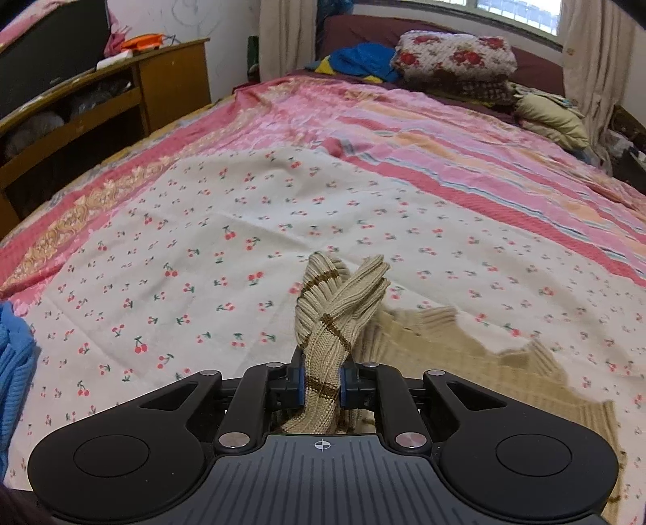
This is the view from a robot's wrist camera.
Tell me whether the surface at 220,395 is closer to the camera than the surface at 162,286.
Yes.

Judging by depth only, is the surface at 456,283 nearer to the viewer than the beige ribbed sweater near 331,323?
No.

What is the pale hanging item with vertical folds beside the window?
It is a curtain.

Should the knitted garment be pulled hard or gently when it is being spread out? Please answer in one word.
Gently

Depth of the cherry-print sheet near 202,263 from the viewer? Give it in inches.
11.4

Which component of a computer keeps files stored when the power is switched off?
The storage drive

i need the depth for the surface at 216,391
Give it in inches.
3.2

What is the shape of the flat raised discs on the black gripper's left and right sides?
Round, like circles

